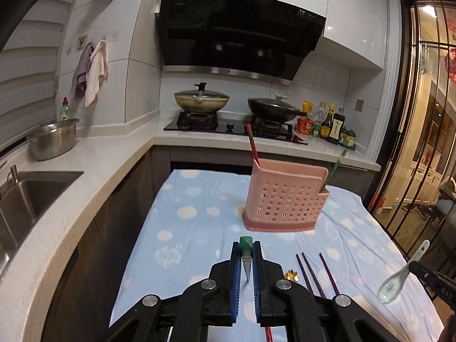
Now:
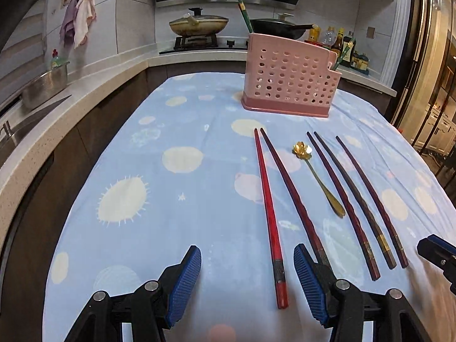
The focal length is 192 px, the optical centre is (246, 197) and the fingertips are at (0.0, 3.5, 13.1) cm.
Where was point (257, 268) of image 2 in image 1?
out of view
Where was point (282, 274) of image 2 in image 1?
out of view
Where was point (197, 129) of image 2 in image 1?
[210, 254]
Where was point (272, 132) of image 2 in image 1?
[269, 257]
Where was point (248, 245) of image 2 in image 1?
out of view
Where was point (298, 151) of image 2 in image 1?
[289, 278]
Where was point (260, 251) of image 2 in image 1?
out of view
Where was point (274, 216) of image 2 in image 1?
[271, 335]
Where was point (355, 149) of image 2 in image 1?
[334, 262]
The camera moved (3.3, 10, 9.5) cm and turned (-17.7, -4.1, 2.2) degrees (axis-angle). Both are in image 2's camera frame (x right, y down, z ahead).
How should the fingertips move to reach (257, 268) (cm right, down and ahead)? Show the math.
Same point in image 1: out of view, so can't triangulate
Estimated depth ≈ 14.3 cm
Right of the camera ≈ 0.9 cm
Down from the camera ≈ 5.6 cm
From the fingertips = (right, down, depth) - fingertips = (0.9, 5.6, 14.3) - (0.0, 3.5, 13.1) = (0.9, 2.1, 1.2) cm
Between the fingers? no
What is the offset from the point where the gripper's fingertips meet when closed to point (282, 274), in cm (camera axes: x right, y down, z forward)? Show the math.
Same point in image 1: out of view, so can't triangulate
Estimated depth ≈ 13.9 cm
Right of the camera ≈ 2.8 cm
Down from the camera ≈ 6.0 cm
From the fingertips = (right, down, depth) - fingertips = (2.8, 6.0, 13.9) - (0.0, 3.5, 13.1) = (2.8, 2.5, 0.8) cm
Between the fingers? no
